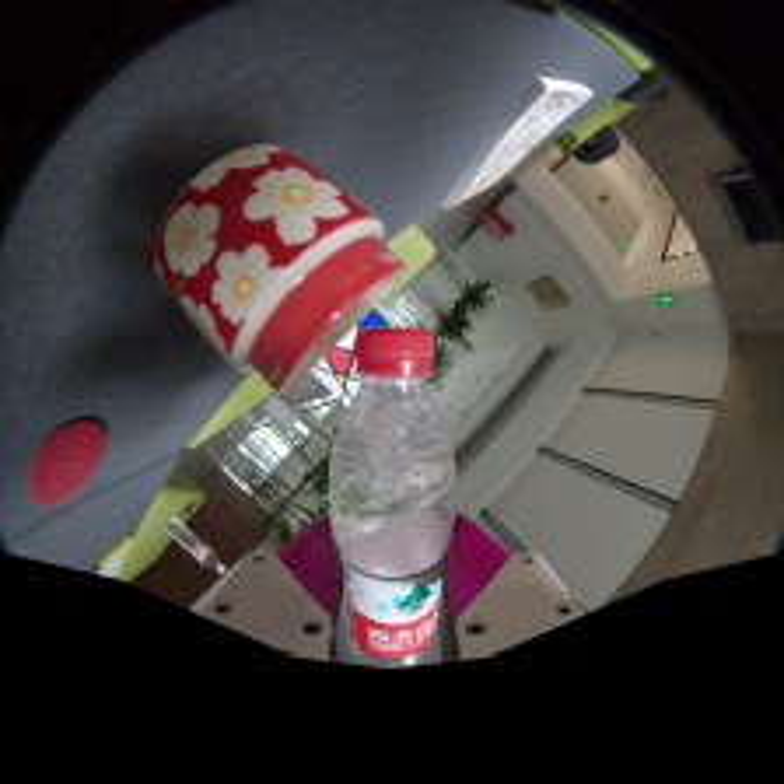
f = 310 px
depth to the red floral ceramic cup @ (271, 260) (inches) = 3.2
